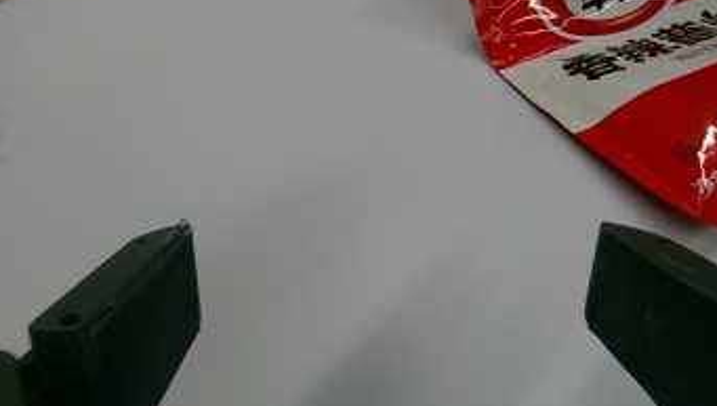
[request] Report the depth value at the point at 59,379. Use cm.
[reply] That's 6.0 centimetres.
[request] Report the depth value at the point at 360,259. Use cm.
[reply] That's 17.7 centimetres.
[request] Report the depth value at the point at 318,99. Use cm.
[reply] That's 23.9 centimetres.
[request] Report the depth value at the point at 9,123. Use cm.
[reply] That's 24.5 centimetres.
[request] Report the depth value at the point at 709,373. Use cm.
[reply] That's 7.0 centimetres.
